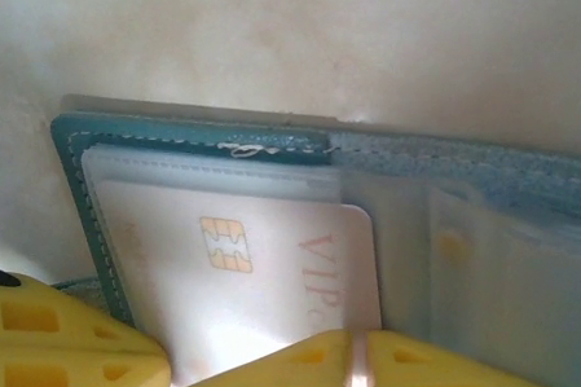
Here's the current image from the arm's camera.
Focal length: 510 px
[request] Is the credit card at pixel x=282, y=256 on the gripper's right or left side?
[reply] left
